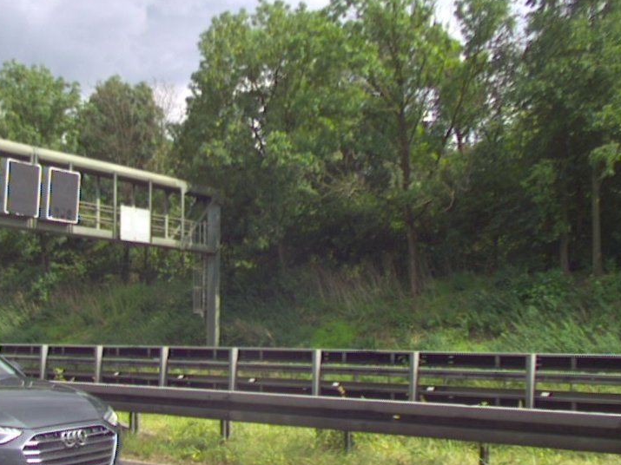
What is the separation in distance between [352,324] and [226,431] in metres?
30.2

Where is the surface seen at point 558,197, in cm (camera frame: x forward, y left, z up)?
(3792, -986, 130)

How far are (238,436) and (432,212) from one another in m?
32.8

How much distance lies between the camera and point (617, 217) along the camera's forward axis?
121ft

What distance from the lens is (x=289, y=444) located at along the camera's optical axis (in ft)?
29.7

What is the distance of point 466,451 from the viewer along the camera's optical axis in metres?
9.41

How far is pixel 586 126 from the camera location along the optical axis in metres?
34.8

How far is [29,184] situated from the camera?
1143 inches

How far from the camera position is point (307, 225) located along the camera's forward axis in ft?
149

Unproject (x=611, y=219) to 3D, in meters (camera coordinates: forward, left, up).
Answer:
(41.73, -13.05, 0.46)

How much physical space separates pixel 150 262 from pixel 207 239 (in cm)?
1262

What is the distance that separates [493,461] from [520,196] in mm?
30599

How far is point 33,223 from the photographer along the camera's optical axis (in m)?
29.9

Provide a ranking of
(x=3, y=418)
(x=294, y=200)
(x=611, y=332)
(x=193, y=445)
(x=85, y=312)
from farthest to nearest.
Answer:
(x=85, y=312) → (x=294, y=200) → (x=611, y=332) → (x=193, y=445) → (x=3, y=418)

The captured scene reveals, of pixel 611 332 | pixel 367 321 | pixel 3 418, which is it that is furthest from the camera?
pixel 367 321

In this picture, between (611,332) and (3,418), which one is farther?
(611,332)

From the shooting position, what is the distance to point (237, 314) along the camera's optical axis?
42.5m

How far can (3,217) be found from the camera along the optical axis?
92.9 ft

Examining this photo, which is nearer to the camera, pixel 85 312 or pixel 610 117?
pixel 610 117

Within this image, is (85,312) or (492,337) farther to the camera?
(85,312)

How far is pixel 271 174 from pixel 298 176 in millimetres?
1310

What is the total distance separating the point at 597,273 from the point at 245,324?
1453cm

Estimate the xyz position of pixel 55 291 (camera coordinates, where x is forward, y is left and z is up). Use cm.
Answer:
(5089, 1550, -343)
